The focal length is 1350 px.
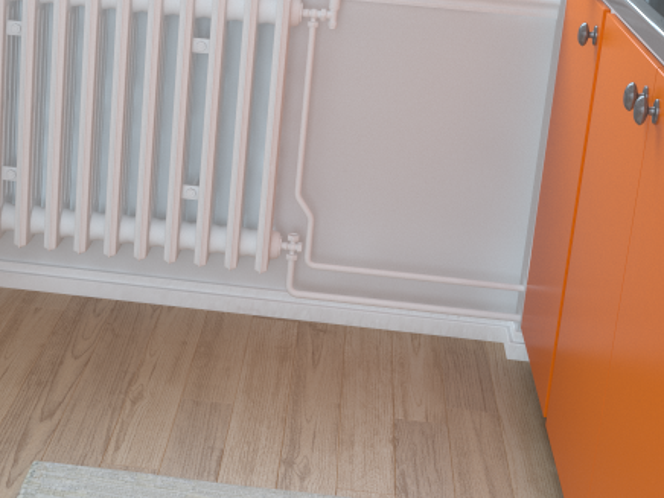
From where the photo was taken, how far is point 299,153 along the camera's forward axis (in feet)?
9.11

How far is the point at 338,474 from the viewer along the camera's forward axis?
2371 mm

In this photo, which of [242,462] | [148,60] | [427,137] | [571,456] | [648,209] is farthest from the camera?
[427,137]

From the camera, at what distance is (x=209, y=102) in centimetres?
268

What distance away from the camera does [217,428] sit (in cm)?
247

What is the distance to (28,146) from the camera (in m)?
2.73

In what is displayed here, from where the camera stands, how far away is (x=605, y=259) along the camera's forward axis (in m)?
2.07

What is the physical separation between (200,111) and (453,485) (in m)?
0.95

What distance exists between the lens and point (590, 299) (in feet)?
7.08

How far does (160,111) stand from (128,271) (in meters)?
0.39

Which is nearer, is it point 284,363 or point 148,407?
point 148,407

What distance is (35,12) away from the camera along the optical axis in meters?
2.64

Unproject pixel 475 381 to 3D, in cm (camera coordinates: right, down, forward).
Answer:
(29, 26, 277)

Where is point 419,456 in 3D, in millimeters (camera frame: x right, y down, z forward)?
(153, 364, 2463)

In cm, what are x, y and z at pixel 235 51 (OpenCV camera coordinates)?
(-20, -41, 278)

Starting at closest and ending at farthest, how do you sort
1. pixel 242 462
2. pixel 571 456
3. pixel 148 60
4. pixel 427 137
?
1. pixel 571 456
2. pixel 242 462
3. pixel 148 60
4. pixel 427 137

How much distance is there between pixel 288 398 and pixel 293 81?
657mm

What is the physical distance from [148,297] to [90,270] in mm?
141

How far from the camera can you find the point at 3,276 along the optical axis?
9.69 feet

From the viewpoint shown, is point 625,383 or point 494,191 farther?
point 494,191

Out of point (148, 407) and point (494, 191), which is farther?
point (494, 191)

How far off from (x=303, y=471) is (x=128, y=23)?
3.08 ft

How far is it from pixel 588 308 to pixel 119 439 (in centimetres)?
84
